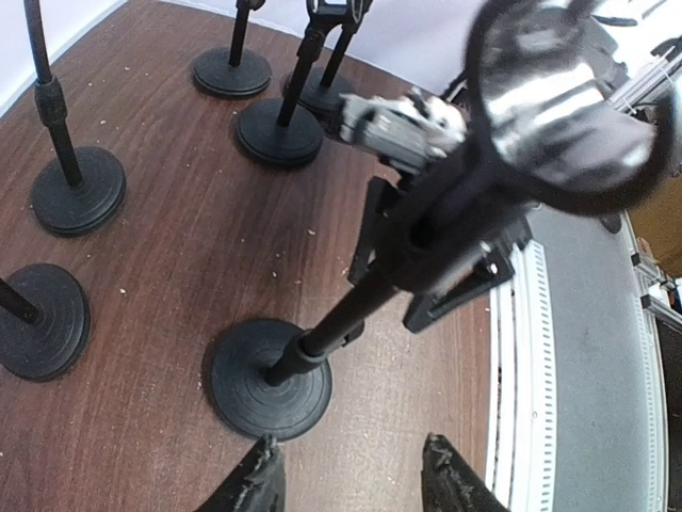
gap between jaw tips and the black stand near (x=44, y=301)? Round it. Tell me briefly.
My estimate: 31 cm.
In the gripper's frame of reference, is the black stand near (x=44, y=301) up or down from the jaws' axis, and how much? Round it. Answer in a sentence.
It's 4 cm down.
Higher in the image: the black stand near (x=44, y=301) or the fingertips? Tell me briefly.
In the image, the black stand near (x=44, y=301) appears higher than the fingertips.
